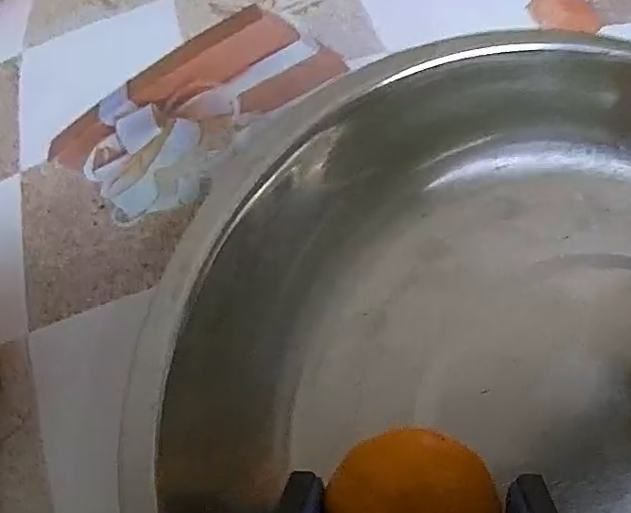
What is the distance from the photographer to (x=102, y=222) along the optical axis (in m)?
0.172

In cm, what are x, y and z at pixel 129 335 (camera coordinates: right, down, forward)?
(-5.2, 2.0, 15.4)

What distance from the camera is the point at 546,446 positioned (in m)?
0.130

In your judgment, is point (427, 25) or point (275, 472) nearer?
point (275, 472)

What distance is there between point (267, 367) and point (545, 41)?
121 mm

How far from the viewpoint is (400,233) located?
0.158 m

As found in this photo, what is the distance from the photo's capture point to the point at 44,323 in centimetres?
15.8

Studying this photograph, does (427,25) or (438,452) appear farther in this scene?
(427,25)

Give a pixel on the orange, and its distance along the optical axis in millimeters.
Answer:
(412,510), 99 millimeters

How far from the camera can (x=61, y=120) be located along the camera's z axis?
19.1cm

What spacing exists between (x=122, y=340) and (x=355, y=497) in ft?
0.268

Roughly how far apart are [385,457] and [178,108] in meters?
0.134

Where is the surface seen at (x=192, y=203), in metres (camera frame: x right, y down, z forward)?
(-0.037, -0.016, 0.172)

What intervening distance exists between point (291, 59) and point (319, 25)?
19mm

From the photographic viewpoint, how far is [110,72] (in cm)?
19.7

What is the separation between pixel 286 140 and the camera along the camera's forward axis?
0.140m

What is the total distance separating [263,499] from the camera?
124 millimetres

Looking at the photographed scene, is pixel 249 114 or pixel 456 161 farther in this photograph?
pixel 249 114
